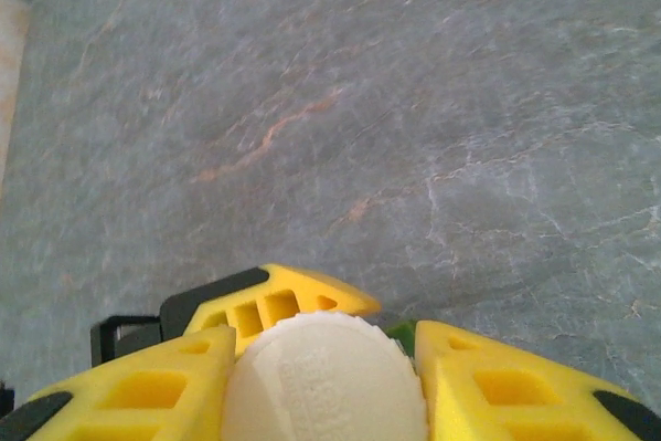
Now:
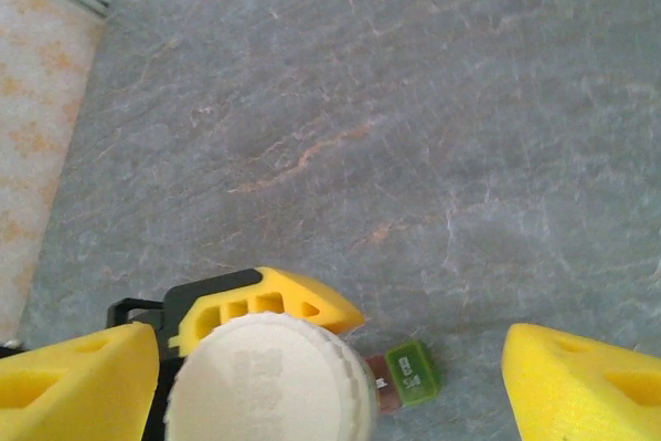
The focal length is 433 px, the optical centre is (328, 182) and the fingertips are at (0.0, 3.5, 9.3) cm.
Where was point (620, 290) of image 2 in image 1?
[615, 245]
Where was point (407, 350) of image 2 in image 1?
[399, 332]
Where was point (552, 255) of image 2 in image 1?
[541, 216]
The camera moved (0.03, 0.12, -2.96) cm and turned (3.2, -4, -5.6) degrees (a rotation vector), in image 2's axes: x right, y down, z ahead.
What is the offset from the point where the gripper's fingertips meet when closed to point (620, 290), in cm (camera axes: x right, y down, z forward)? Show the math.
Same point in image 1: (615, 245)
Lens distortion: small
Without the rotation = (615, 245) rotated by (-3.2, 4, 5.6) degrees = (655, 305)
Shift in x = 655 - 620 = 35 px
Pixels from centre = 655 - 328 = 327 px
Depth = (focal length · move right - pixels from centre · move ahead) / shift = (433 · 0.03 - 327 · (-2.96)) / 35 = (12.99 - (-967.92)) / 35 = 980.91 / 35 = 28.0 cm
Right of the camera ≈ 19.1 cm
Down from the camera ≈ 7.1 cm
Offset = (right, down, depth) - fingertips = (19.1, 7.1, 28.0) - (0.0, 3.5, 9.3) = (19.1, 3.6, 18.7) cm
Between the fingers? no
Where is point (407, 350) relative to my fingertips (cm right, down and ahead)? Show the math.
Same point in image 1: (399, 332)
Lens distortion: small
Without the rotation = (399, 332) rotated by (-3.2, 4, 5.6) degrees = (416, 370)
Shift in y = 370 - 350 = 20 px
Pixels from centre = 370 - 182 = 188 px
Depth = (focal length · move down - pixels from centre · move ahead) / shift = (433 · 0.12 - 188 · (-2.96)) / 20 = (51.96 - (-556.48)) / 20 = 608.44 / 20 = 30.4 cm
Right of the camera = (x - centre x) · depth / focal length = (407 - 328) · 30.4 / 433 = 5.5 cm
Down from the camera = (y - centre y) · depth / focal length = (350 - 182) · 30.4 / 433 = 11.8 cm
Offset = (right, down, depth) - fingertips = (5.5, 11.8, 30.4) - (0.0, 3.5, 9.3) = (5.5, 8.3, 21.1) cm
Between the fingers? no
